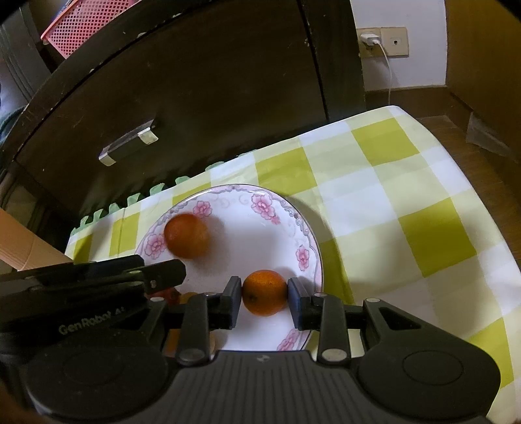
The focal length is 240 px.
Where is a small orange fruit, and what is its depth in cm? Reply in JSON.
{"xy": [265, 294], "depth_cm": 13.3}
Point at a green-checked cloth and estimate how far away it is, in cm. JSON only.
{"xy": [407, 202], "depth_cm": 18.1}
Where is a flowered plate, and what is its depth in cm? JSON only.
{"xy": [306, 228], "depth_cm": 16.8}
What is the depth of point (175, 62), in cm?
18.4
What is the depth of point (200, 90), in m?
0.21
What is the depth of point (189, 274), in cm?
21.8
